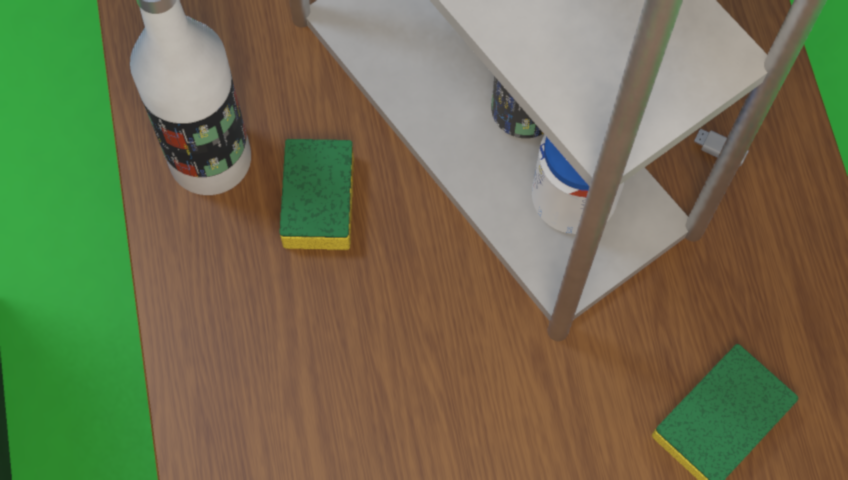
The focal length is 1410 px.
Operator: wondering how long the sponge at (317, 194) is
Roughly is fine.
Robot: I'd put the sponge at (317, 194) at 98 millimetres.
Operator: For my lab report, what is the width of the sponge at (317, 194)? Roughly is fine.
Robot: Maybe 61 millimetres.
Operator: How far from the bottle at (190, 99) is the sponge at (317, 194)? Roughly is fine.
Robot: Estimated: 177 millimetres.
